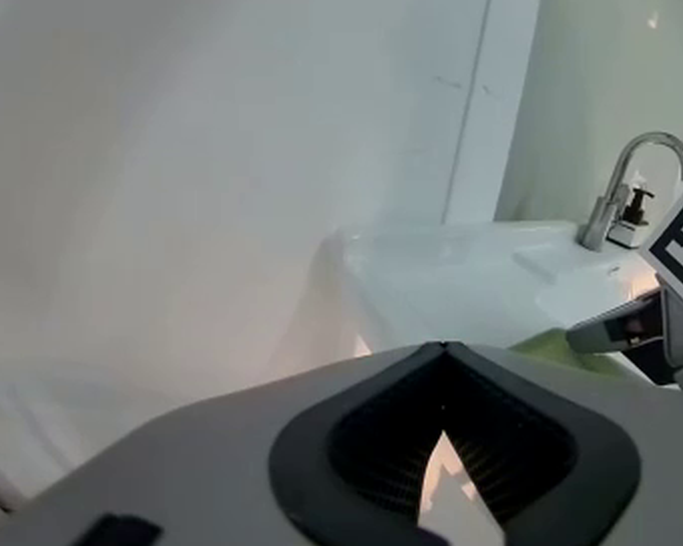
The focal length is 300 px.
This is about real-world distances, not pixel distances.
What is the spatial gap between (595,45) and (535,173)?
41.3cm

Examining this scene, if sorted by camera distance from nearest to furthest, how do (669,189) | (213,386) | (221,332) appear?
(221,332) < (213,386) < (669,189)

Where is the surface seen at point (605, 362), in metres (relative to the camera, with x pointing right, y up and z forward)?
(0.233, -0.102, 0.219)

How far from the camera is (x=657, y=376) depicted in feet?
0.561

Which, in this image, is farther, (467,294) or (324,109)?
(467,294)

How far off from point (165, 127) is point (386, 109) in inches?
9.30

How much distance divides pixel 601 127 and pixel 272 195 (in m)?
0.899

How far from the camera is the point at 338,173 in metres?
0.340

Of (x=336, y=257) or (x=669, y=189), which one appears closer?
(x=336, y=257)

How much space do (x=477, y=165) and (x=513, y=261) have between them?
16.9 centimetres

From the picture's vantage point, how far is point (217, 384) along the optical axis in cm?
45.4

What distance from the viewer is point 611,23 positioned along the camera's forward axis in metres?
0.409

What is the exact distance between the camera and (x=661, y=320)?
14.5 cm

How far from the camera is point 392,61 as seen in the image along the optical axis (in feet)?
0.927

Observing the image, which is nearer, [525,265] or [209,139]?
[209,139]

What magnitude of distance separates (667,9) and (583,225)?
1.115 metres

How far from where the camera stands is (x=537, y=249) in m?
0.451

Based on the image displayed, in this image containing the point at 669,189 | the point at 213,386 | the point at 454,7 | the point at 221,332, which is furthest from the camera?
the point at 669,189

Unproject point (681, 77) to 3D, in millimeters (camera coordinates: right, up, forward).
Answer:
(1466, 789, 583)

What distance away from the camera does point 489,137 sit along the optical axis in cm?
35.4

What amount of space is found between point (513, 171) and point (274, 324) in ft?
1.828

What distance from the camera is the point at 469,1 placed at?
251 millimetres

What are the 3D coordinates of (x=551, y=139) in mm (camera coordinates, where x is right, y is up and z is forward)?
(490, 303, 550)
